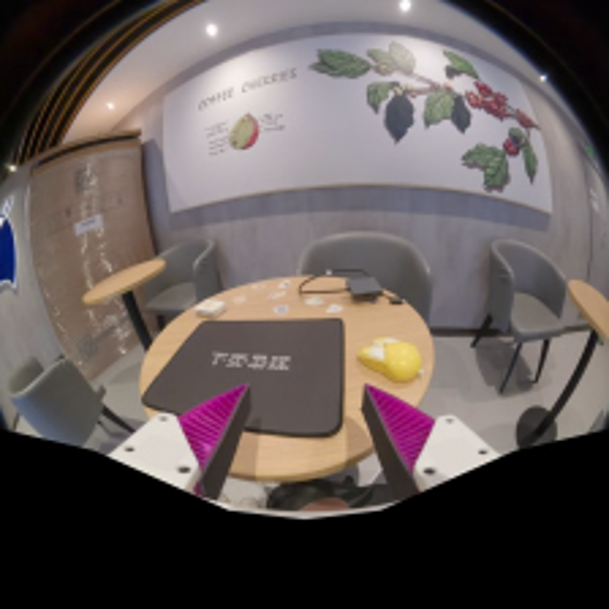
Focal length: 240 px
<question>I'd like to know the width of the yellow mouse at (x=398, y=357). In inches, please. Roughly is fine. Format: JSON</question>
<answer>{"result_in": 2}</answer>
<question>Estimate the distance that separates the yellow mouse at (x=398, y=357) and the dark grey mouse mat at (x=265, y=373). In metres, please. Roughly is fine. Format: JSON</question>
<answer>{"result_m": 0.19}</answer>
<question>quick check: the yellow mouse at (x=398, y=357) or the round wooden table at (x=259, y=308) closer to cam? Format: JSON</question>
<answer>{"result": "yellow mouse"}</answer>
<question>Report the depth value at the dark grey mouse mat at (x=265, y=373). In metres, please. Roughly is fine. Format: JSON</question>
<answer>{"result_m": 0.34}</answer>
